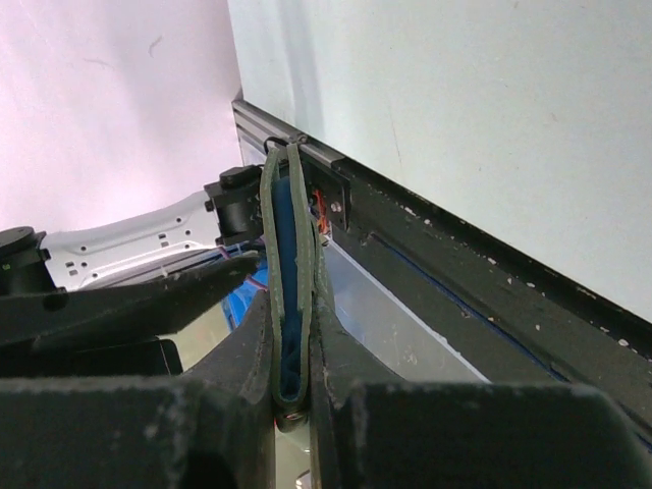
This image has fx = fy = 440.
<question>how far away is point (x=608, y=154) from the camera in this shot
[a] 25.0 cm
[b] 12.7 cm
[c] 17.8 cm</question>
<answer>a</answer>
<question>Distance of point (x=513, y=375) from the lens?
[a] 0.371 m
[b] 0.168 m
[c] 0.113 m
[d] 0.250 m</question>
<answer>a</answer>
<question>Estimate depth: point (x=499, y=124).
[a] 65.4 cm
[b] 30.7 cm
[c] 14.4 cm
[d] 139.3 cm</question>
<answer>b</answer>
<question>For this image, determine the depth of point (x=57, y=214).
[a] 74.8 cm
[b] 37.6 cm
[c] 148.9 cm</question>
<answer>a</answer>
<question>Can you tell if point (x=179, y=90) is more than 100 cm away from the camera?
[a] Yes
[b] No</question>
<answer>b</answer>
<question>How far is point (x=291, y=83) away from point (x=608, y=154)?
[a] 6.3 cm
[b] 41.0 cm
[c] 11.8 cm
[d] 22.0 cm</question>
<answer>b</answer>
